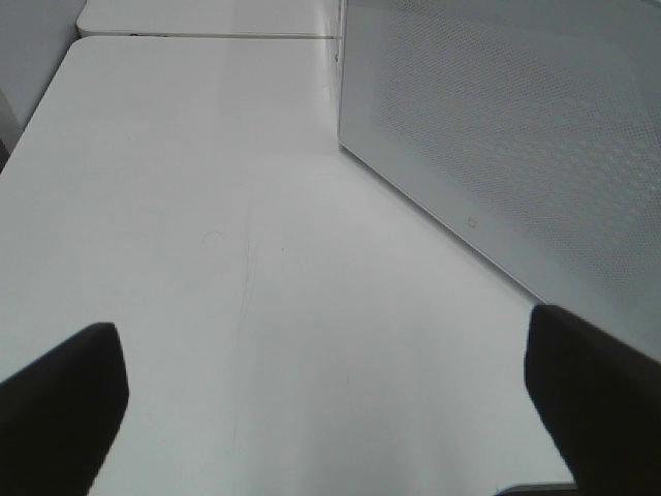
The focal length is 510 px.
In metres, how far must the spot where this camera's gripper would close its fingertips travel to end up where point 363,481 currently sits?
0.25

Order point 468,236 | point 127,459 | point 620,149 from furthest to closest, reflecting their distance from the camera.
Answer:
point 468,236, point 127,459, point 620,149

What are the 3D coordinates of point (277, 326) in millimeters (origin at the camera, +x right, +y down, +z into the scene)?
(-41, 80, 406)

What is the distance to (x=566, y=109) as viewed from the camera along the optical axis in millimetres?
326

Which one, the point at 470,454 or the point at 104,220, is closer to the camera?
the point at 470,454

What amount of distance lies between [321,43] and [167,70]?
0.673 ft

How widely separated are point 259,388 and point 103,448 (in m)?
0.27

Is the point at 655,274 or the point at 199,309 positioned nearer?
the point at 655,274

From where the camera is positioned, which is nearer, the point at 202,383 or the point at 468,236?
the point at 202,383

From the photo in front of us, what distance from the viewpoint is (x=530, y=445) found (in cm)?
34.9

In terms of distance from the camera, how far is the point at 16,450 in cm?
8.1

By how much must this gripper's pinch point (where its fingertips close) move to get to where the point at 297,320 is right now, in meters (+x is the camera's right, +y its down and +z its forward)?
(-0.025, 0.045, 0.289)

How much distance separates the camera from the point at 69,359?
0.10m

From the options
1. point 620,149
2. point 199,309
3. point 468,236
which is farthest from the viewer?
point 468,236

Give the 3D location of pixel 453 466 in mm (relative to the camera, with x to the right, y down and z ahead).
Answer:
(83, 159, 339)

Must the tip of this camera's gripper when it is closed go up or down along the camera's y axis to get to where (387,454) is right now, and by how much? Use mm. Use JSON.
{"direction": "down", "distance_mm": 121}

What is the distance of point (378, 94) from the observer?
18.25 inches

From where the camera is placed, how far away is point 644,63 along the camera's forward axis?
0.909 ft

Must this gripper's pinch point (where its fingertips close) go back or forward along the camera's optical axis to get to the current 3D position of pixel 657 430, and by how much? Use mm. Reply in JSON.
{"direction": "back", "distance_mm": 42}

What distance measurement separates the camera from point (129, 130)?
1.858 feet

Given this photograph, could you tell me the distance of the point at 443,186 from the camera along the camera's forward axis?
0.45 m

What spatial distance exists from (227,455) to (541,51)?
0.33m

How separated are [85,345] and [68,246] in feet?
1.30

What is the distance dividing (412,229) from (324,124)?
0.18 m

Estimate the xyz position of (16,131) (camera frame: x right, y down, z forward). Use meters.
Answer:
(-0.339, -0.102, 0.558)

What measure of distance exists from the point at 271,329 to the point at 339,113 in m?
0.24

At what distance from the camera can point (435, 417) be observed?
36.0 cm
